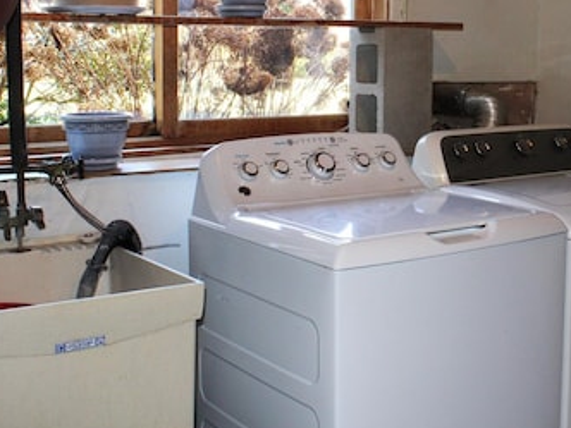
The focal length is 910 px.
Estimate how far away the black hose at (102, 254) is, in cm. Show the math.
Endpoints: (75, 295), (140, 237)
True size ≈ 18.8 cm
Size in the image = √((140 − 75)² + (295 − 237)²) = 87 px
Distance = focal length × true size ÷ size in the image = 910 × 18.8 ÷ 87 = 196.6 cm
